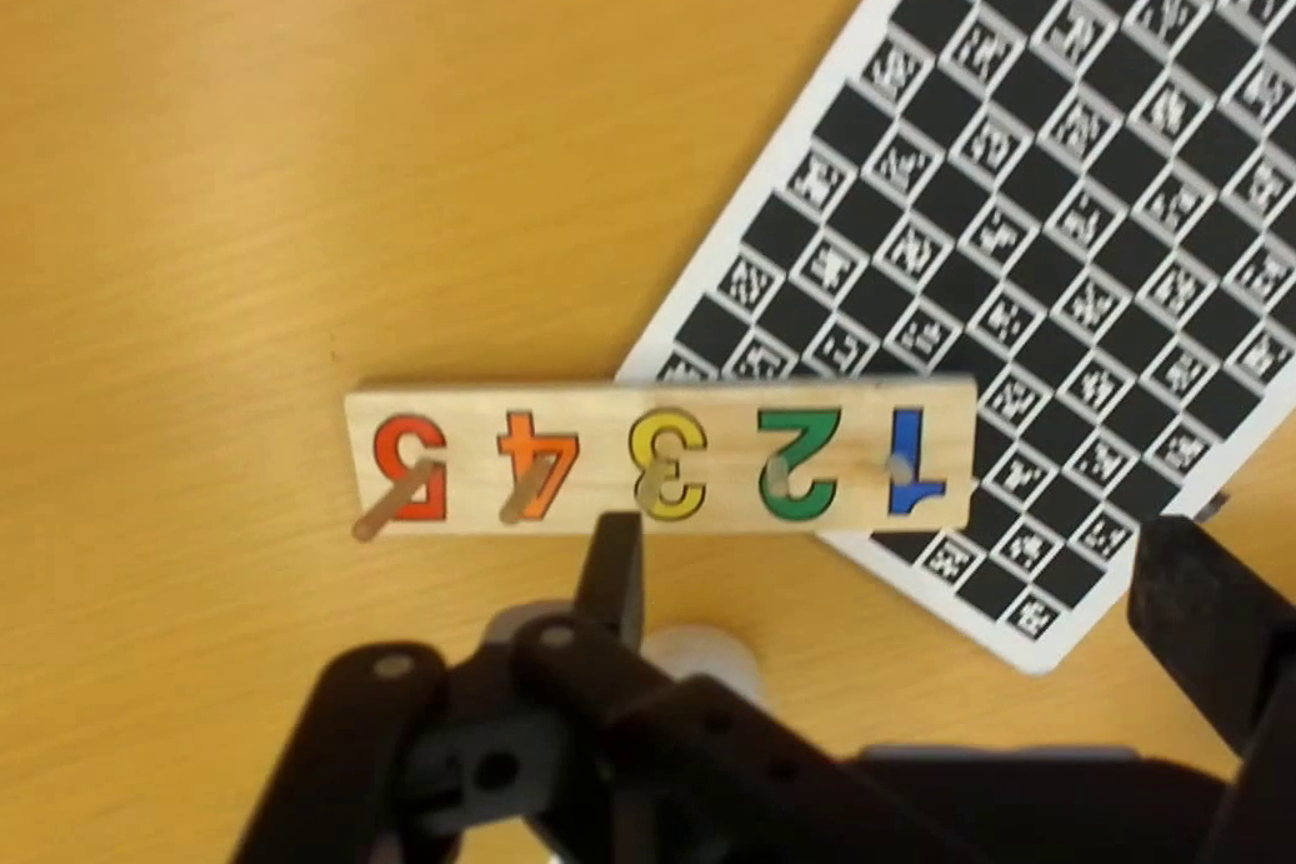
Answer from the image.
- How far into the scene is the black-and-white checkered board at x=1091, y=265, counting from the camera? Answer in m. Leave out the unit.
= 0.306
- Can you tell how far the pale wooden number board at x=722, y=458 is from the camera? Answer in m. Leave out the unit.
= 0.316
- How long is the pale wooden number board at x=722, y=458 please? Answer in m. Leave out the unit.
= 0.216
